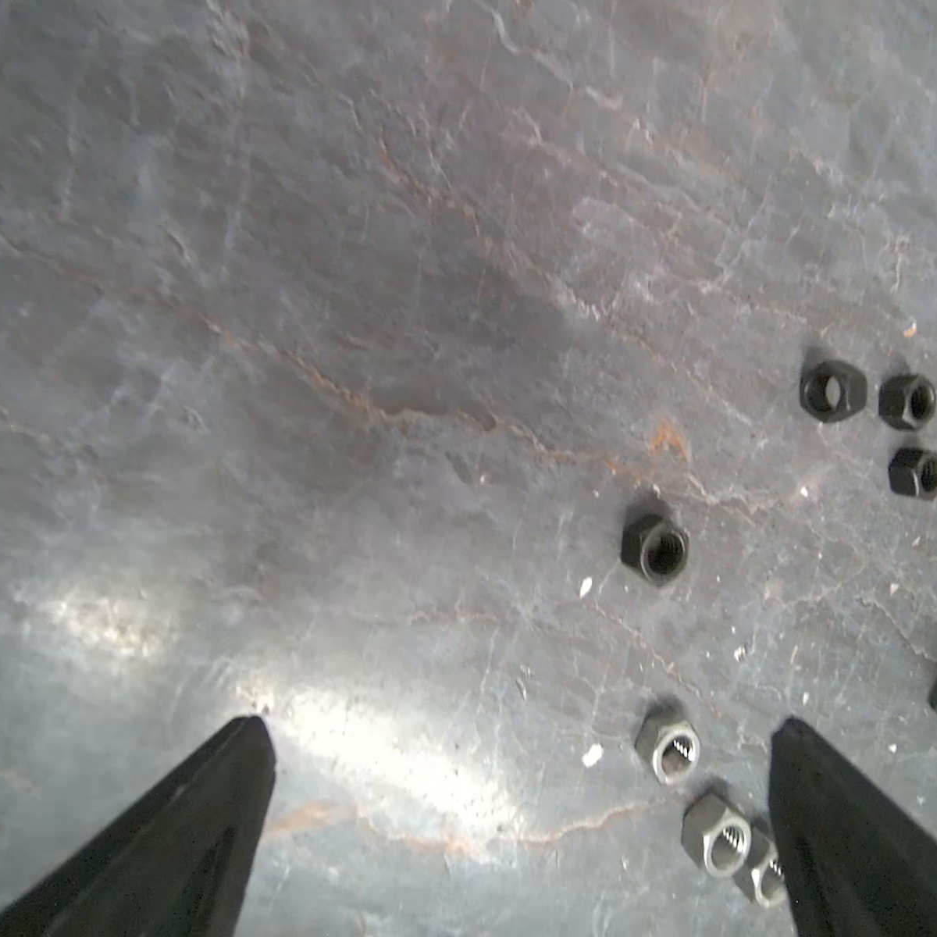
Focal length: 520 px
Operator: Would cropping away the right half of this picture keep the black nut at [835, 385] in view?
Robot: no
Operator: To drag the black nut at [835, 385] toward the middle of the image, which side of it do you hold, right or left?
Robot: left
